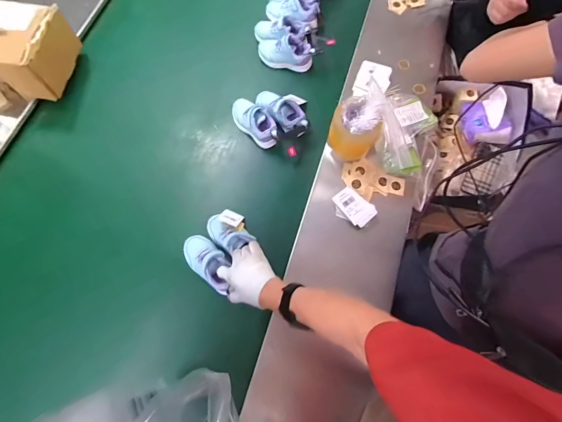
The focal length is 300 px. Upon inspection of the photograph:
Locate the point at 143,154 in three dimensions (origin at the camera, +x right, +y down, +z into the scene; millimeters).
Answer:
(-459, -189, 1017)

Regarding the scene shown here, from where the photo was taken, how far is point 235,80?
46.80 inches

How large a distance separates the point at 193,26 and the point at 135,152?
495 mm

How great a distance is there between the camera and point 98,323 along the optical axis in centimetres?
87.4

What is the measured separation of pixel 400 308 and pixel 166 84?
1.03 meters

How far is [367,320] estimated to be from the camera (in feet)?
1.30

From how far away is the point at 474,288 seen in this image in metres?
0.48

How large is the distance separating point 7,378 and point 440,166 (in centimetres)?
137.1

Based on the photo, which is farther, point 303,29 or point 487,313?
point 303,29

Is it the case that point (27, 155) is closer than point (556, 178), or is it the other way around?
point (556, 178)

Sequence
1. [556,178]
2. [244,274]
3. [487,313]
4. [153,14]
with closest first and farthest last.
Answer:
[556,178]
[487,313]
[244,274]
[153,14]

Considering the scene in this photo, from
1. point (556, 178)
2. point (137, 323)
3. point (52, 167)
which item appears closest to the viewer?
point (556, 178)

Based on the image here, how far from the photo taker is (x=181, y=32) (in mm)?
1067

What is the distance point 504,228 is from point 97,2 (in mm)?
1166

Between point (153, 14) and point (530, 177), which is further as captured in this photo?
point (153, 14)

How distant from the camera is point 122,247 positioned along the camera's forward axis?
0.93 m

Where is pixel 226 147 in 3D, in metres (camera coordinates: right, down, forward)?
(-0.142, -0.164, 0.791)

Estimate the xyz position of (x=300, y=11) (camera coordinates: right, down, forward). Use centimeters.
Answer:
(5.3, -54.9, 83.9)

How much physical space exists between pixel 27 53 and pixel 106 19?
1.058ft

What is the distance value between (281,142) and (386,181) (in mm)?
273

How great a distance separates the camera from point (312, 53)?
0.81m

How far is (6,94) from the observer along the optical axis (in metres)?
0.77

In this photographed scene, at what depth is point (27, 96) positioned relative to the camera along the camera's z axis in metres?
0.77
